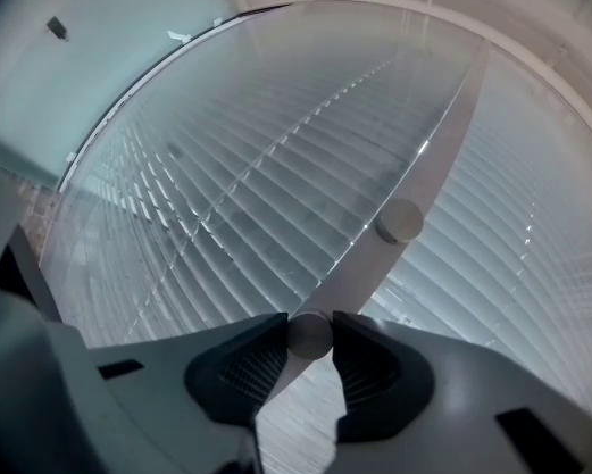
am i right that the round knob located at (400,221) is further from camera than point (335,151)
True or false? false
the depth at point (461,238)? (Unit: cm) around 13.2 cm
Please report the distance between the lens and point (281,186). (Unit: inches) around 7.4 in
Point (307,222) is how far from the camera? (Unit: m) around 0.171 m
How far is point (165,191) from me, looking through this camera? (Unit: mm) around 229 mm
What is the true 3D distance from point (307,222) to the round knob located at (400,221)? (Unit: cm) around 9.0 cm
